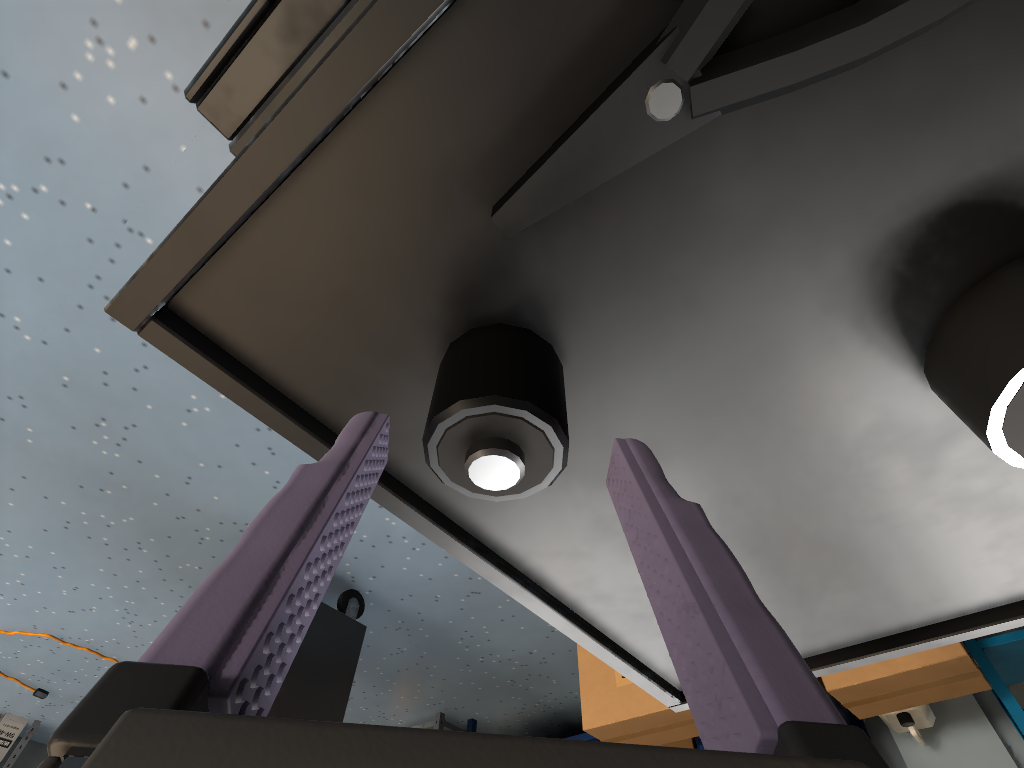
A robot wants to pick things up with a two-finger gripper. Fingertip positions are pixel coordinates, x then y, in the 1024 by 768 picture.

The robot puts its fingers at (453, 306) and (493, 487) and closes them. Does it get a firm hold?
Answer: Yes

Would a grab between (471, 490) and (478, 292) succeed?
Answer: Yes

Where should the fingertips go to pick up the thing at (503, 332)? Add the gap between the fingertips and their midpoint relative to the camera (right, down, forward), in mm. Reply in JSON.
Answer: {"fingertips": [[401, 400], [592, 415]], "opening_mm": 68, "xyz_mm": [-5, 8, 184]}

